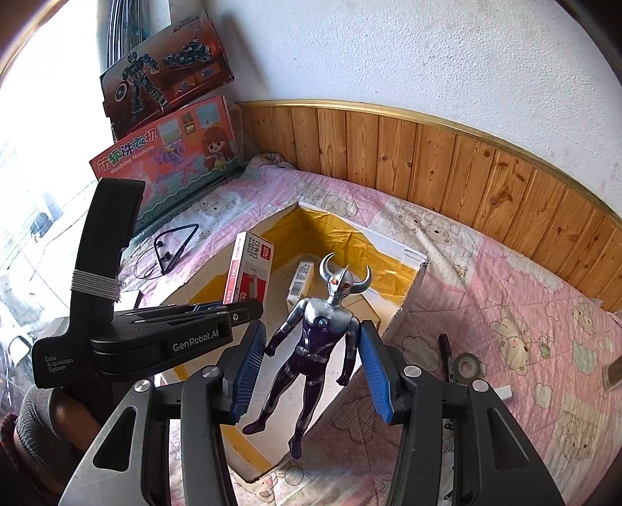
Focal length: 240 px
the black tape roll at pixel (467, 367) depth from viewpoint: 26.8 centimeters
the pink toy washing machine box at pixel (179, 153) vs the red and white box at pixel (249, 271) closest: The red and white box
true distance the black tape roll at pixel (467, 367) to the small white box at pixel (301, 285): 27.6 centimeters
